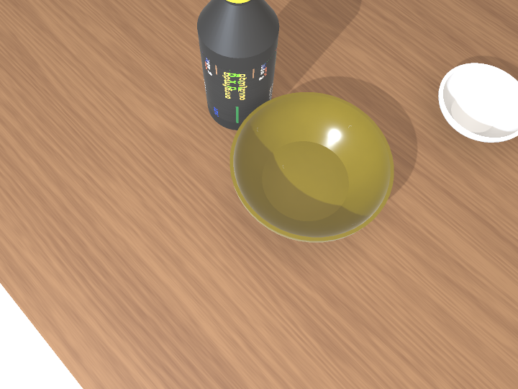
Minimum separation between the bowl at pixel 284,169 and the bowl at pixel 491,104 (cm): 8.5 cm
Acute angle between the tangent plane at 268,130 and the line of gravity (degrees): 40 degrees
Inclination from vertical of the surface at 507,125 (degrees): 45 degrees
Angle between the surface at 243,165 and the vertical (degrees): 36 degrees
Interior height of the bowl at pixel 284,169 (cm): 4.3 cm
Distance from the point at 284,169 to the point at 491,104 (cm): 25.0 cm
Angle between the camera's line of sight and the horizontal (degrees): 68 degrees
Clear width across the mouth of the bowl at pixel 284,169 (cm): 14.6 cm
